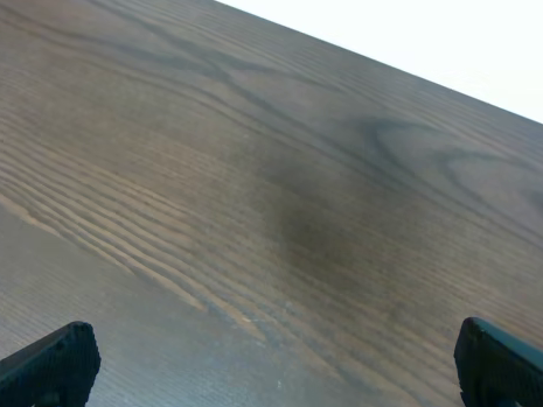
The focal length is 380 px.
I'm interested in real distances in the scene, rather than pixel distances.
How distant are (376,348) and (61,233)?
314mm

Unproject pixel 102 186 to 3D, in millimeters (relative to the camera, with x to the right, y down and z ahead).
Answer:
(-173, -18, 385)

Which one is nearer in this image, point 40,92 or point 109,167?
point 109,167

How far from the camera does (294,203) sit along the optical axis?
38.5cm

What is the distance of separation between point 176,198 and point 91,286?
0.372 ft

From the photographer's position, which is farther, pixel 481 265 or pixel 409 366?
pixel 481 265

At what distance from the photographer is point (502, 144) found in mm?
423

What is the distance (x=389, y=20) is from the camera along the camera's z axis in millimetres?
407

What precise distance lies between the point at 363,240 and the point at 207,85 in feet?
0.817

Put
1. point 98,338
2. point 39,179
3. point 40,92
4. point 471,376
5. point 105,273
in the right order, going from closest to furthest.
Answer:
point 471,376 → point 98,338 → point 105,273 → point 39,179 → point 40,92

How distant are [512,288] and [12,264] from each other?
0.473 metres

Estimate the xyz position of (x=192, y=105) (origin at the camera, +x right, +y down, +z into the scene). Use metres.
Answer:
(-0.090, -0.111, 0.429)

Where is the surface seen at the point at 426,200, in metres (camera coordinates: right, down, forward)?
(0.160, -0.004, 0.393)

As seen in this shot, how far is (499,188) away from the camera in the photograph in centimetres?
40.2

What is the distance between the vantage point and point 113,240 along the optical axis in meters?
0.363

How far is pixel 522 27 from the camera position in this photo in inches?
13.94

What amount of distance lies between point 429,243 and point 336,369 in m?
0.152

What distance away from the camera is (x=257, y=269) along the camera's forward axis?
1.171 ft

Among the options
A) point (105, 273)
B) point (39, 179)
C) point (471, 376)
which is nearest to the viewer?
point (471, 376)

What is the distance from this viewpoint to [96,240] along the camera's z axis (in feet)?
1.189

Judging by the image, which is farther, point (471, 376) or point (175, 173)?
point (175, 173)

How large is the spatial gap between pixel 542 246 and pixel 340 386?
247mm

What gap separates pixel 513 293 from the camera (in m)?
0.358
